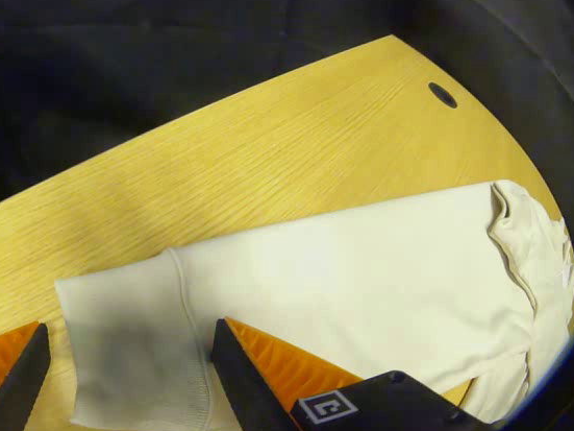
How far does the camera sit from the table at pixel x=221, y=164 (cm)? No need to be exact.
21 centimeters
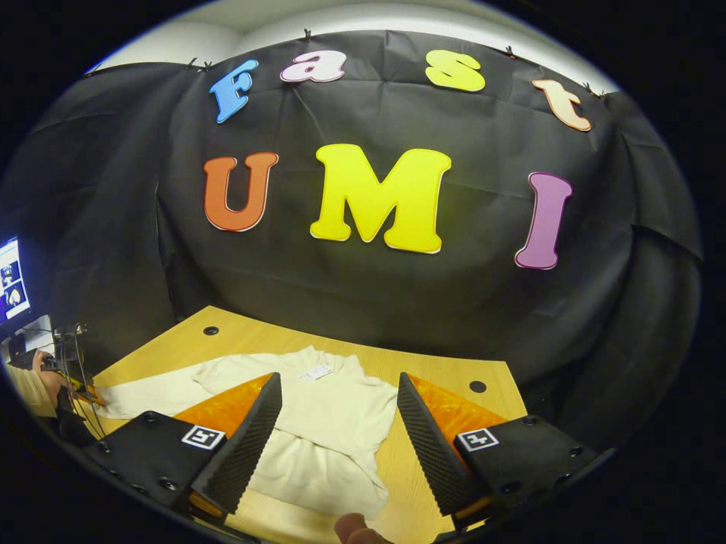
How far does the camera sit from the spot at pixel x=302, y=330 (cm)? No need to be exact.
78 centimeters
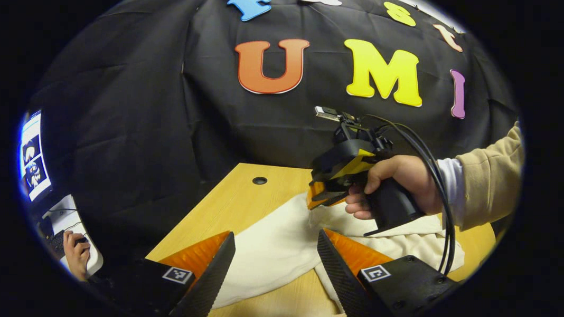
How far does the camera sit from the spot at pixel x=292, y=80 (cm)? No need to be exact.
58 centimeters
